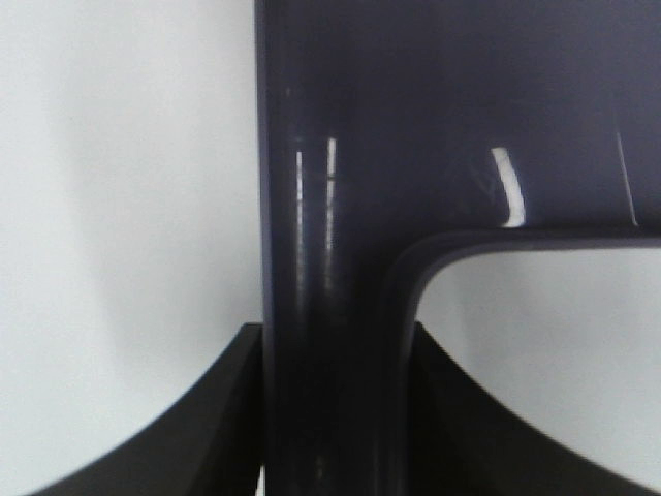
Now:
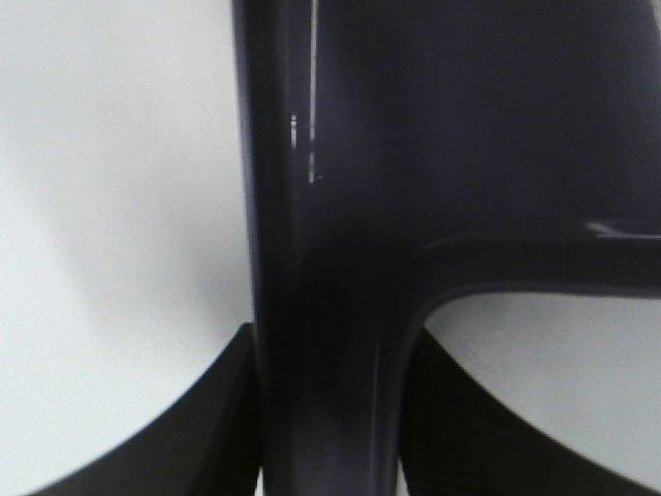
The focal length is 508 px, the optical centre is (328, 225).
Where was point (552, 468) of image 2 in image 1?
on the gripper
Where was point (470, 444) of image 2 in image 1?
on the gripper
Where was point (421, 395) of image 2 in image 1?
on the gripper
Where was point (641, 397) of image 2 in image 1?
[583, 392]
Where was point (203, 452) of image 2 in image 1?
on the gripper
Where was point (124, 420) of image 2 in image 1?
[133, 397]
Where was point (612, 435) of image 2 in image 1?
[560, 427]
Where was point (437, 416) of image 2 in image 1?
on the gripper
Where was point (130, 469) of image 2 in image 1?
on the gripper
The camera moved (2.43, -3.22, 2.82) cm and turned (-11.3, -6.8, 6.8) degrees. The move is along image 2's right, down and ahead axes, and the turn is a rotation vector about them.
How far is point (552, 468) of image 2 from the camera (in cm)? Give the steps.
Same point in image 1: it moves with the camera, so can't triangulate
Estimated depth ≈ 6.5 cm
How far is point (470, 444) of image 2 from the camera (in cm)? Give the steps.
Same point in image 1: it moves with the camera, so can't triangulate
Estimated depth ≈ 7.1 cm
